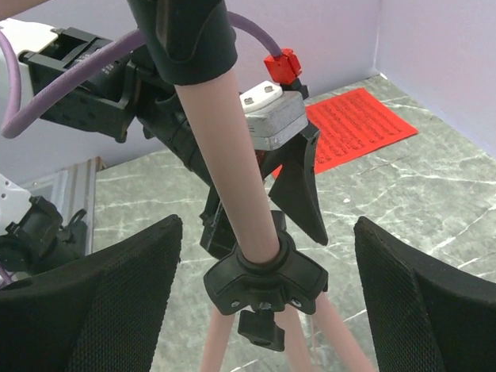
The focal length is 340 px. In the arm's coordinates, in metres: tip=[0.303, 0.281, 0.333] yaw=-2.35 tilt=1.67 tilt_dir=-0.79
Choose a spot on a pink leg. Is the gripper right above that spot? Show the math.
Pink leg: pixel (323, 316)
Where the gripper would land: below the picture
Offset right in the picture ~ 0.020 m
Offset up in the picture ~ -0.015 m (measured parallel to the ground, though from here the point appears above the landing spot)
Picture right, in the arm's axes = (cos(yaw), sin(yaw)) = (cos(-2.35), sin(-2.35)) = (-0.703, -0.711)
Picture up, in the arm's axes = (-sin(yaw), cos(yaw)) = (0.711, -0.703)
Move = offset right * picture right + offset up * picture up = 0.020 * (-0.703, -0.711) + (-0.015) * (0.711, -0.703) = (-0.025, -0.004) m
Target = tip + move = (0.303, 0.281) + (-0.025, -0.004) = (0.278, 0.277) m
Length of the move = sqrt((-0.025)**2 + (-0.004)**2) = 0.025 m
Lined up (within 0.02 m)? 0.025 >= 0.02, so no
